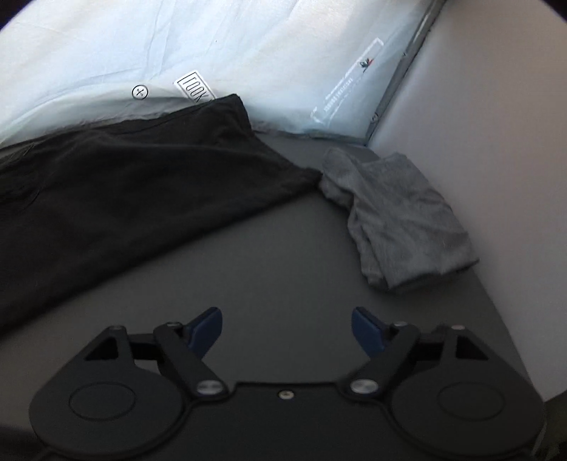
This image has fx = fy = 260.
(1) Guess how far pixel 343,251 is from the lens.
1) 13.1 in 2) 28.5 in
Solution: 1
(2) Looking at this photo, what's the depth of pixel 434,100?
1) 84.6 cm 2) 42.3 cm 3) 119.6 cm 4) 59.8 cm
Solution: 2
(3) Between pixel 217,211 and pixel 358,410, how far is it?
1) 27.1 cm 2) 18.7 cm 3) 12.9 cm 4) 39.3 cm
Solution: 1
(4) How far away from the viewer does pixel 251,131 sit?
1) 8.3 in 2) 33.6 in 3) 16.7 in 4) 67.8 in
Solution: 3
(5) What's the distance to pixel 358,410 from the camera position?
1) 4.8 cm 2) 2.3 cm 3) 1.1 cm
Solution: 1
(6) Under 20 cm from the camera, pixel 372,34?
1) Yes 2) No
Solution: 2
